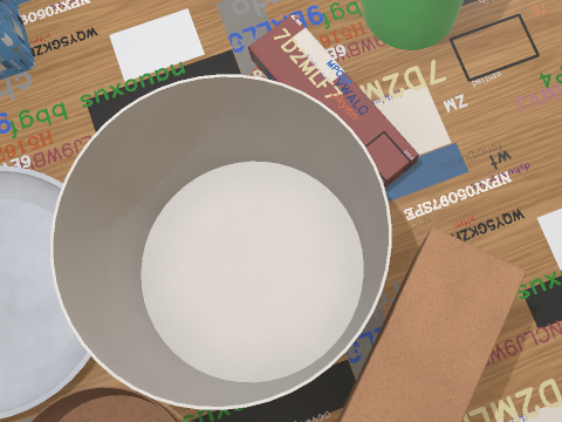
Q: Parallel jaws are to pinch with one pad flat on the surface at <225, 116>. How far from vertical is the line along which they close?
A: 87°
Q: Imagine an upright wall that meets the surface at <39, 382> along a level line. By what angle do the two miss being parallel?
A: 64°
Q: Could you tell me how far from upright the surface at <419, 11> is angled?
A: 1°
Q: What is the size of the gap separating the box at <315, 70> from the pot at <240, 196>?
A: 0.017 meters
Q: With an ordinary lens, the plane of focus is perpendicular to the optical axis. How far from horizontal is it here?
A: 14°
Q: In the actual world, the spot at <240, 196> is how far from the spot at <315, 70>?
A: 0.121 meters
